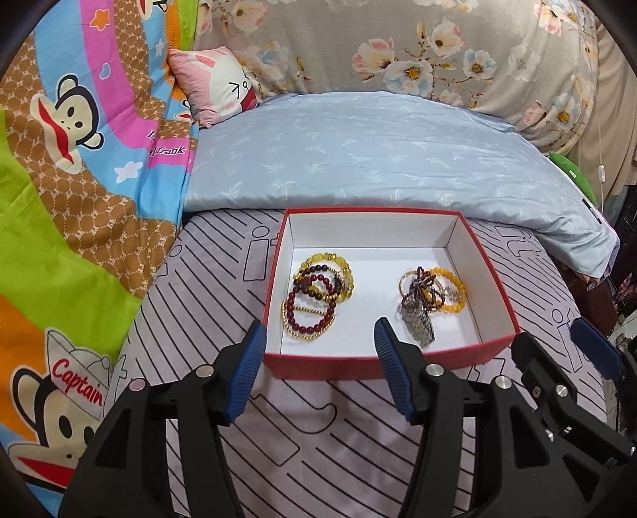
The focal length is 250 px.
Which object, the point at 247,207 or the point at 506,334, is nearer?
the point at 506,334

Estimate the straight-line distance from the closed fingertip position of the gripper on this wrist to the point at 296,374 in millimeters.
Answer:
96

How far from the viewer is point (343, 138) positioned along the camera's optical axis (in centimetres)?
53.2

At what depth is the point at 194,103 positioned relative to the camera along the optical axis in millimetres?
636

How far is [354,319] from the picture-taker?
0.256 m

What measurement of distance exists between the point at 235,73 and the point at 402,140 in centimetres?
68.7

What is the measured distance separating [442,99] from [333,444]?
1.247 meters

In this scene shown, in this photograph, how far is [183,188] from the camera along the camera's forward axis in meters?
0.394

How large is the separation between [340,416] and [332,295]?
4.89 inches

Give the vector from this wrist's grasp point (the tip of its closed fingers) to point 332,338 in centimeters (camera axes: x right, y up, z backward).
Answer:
(1.5, -4.7, -11.1)

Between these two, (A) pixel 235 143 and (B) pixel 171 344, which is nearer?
(B) pixel 171 344

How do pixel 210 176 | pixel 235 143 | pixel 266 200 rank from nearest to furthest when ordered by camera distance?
pixel 266 200 → pixel 210 176 → pixel 235 143

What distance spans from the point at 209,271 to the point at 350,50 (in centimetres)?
100.0

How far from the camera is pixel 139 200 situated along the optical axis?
35.4 centimetres

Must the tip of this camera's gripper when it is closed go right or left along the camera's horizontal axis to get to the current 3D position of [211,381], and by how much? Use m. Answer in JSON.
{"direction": "left", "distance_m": 0.036}

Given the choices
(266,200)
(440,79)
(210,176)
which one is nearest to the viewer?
(266,200)

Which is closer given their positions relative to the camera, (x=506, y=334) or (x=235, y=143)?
(x=506, y=334)

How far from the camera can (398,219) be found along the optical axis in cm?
29.6

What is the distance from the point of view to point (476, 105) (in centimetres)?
79.9

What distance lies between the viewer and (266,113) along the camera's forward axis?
74.2 centimetres

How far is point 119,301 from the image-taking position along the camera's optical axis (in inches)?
10.54

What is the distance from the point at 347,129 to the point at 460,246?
45.7cm

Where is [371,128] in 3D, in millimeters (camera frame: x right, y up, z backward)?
(145, 357, -596)

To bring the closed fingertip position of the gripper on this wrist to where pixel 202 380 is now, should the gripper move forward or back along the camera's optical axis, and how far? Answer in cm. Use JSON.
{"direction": "back", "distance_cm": 6.3}

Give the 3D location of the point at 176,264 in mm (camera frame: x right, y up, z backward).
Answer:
(-212, -8, -321)

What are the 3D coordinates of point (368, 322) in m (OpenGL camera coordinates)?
(0.053, -0.068, -0.252)

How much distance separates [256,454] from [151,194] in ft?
1.445
